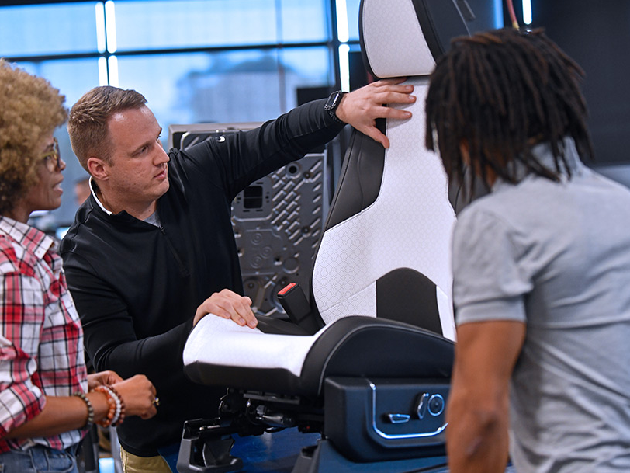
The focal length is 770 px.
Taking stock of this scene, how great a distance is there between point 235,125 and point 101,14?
5225 millimetres

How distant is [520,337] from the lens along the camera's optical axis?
2.54 ft

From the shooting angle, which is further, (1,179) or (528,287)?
(1,179)

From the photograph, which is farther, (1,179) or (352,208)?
(352,208)

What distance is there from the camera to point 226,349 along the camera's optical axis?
4.16 ft

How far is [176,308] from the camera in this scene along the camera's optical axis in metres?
1.68

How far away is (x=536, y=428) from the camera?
0.82 m

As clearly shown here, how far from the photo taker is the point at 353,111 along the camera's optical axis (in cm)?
173

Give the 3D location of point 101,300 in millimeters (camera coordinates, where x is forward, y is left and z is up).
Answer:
(1603, 451, -134)

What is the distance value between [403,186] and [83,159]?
2.36ft

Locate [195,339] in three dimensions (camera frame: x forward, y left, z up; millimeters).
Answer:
(1335, 208, -181)

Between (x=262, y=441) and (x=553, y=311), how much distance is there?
0.92 meters

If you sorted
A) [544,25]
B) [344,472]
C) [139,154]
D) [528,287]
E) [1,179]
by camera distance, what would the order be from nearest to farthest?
[528,287] < [1,179] < [344,472] < [139,154] < [544,25]

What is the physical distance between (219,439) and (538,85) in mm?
857

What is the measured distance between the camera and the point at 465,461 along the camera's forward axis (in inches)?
30.5

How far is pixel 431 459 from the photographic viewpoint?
4.25 feet

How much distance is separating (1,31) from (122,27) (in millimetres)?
1071

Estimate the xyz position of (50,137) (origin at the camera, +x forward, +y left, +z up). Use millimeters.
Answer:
(1065, 371, 138)

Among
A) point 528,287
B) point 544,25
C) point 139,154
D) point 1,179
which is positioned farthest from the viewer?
point 544,25

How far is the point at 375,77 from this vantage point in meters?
1.79

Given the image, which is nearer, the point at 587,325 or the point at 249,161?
the point at 587,325

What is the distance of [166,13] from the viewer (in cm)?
706

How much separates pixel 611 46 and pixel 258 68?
10.6 ft
